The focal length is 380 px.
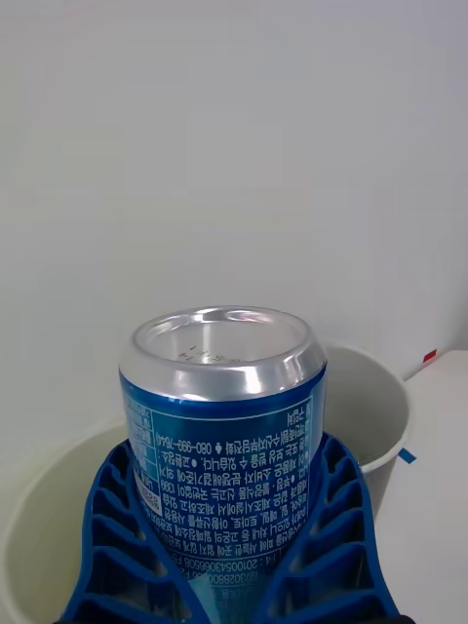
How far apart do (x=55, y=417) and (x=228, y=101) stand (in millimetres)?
341

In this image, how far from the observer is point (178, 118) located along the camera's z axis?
334 millimetres

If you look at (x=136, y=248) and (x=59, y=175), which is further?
(x=136, y=248)

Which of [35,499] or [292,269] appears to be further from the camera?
[292,269]

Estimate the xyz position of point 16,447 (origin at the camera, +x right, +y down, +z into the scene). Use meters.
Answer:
(-0.205, 0.126, 0.359)

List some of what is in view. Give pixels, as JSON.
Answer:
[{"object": "can", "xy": [225, 429]}]

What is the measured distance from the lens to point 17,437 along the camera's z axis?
1.169 ft

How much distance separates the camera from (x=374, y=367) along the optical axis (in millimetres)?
451

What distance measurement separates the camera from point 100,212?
0.326 metres

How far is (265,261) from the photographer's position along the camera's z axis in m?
0.441

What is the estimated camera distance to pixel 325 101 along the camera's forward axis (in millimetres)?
401

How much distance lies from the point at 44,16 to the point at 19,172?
0.105m

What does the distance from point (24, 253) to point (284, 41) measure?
11.87 inches

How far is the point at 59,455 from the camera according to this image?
379mm

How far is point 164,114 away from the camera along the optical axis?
12.84 inches

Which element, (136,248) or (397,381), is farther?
(397,381)

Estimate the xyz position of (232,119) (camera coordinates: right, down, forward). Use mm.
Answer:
(0, -183, 359)

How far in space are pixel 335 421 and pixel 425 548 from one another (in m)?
0.192
